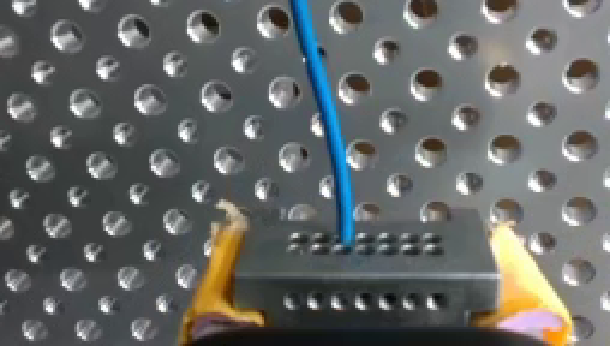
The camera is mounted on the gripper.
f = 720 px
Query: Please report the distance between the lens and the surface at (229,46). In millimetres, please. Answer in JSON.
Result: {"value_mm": 200}
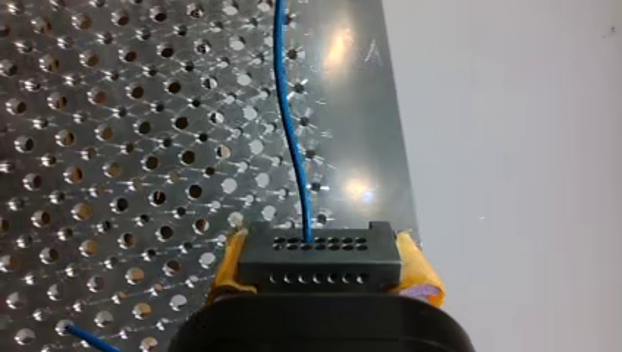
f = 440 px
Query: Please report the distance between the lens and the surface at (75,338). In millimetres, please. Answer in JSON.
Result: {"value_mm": 240}
